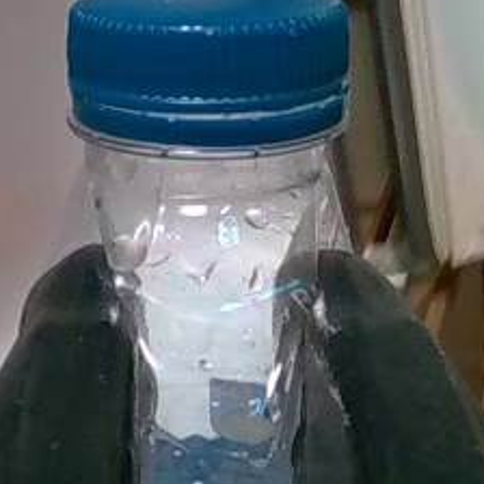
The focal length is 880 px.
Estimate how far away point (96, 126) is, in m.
0.083
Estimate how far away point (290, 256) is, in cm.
8.4
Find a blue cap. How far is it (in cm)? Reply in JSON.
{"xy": [199, 65], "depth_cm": 7.5}
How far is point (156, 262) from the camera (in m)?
0.084
